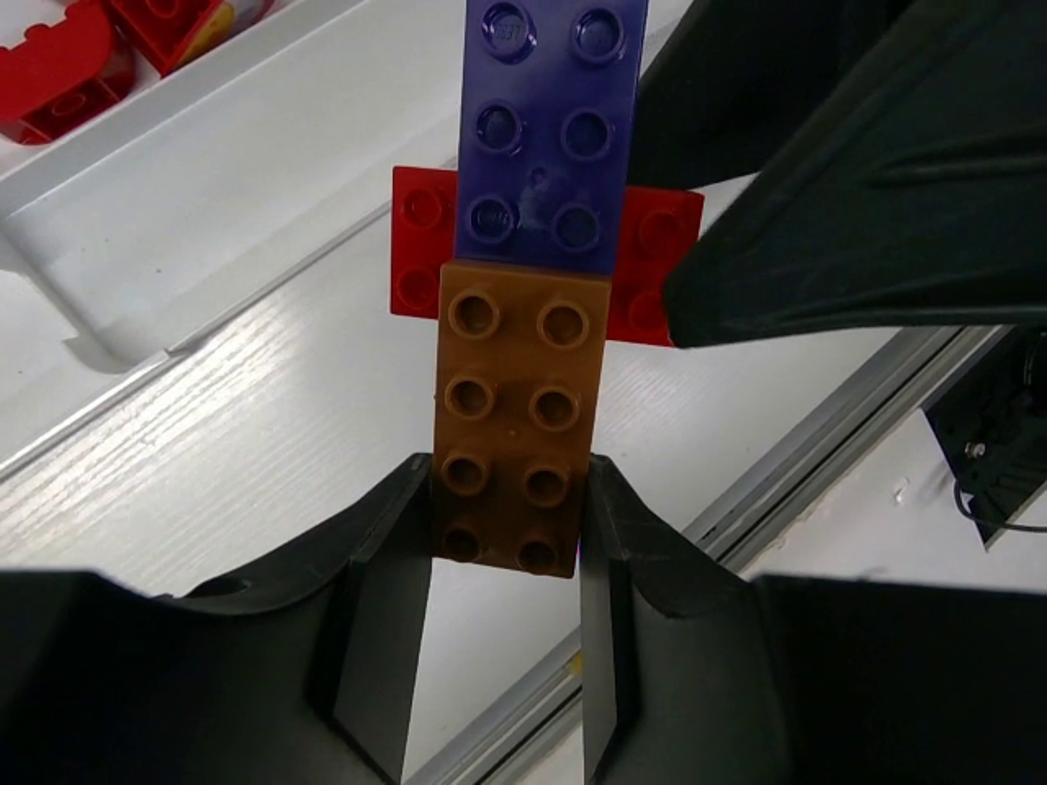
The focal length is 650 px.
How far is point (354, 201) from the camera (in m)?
0.290
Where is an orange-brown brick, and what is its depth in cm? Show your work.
Position in the image: (521, 327)
Endpoints: (436, 408), (592, 427)
Apparent span = √((592 − 436)² + (427 − 408)²) = 157 px
True span ≈ 3.0 cm
Depth = focal length × true span ÷ apparent span = 650 × 3.0 ÷ 157 = 12.4 cm
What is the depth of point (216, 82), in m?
0.261
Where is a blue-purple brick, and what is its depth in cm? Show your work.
Position in the image: (550, 64)
Endpoints: (462, 128), (628, 137)
Apparent span = √((628 − 462)² + (137 − 128)²) = 166 px
True span ≈ 3.0 cm
Depth = focal length × true span ÷ apparent span = 650 × 3.0 ÷ 166 = 11.7 cm
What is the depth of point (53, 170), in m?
0.248
